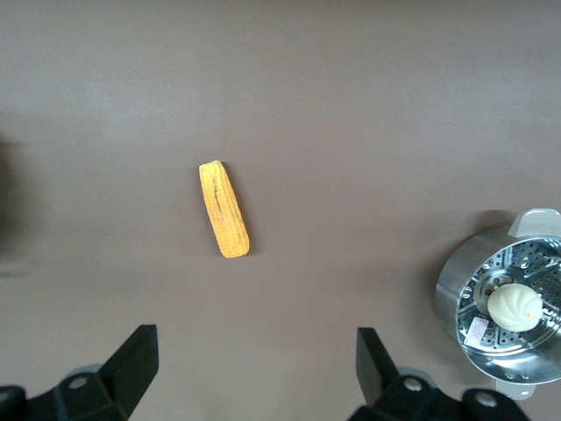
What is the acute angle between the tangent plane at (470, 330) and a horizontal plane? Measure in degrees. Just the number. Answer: 8
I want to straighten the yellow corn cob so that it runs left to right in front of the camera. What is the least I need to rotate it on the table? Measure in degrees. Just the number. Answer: 73
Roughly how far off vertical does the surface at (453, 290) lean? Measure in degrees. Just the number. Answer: 2
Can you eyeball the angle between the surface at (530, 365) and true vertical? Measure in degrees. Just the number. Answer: 13
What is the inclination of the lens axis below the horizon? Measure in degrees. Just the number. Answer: 80
